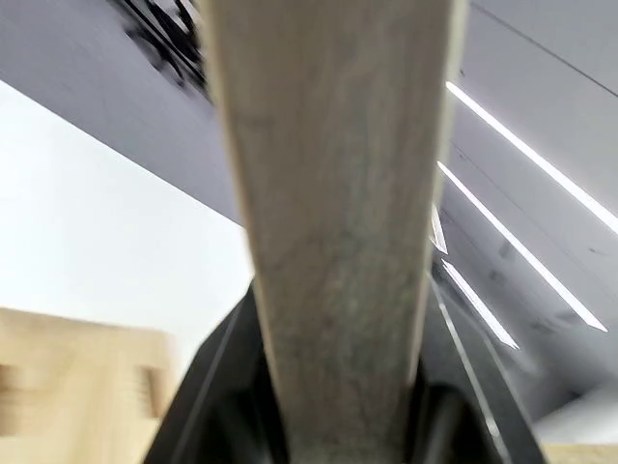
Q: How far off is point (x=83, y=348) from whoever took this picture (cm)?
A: About 21.9 cm.
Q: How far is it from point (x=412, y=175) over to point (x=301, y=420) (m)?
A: About 0.052 m.
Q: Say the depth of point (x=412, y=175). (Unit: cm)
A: About 4.5 cm.
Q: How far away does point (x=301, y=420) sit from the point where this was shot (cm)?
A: About 6.0 cm.
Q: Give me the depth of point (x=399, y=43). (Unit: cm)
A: About 3.9 cm.
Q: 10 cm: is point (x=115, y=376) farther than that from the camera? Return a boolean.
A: True
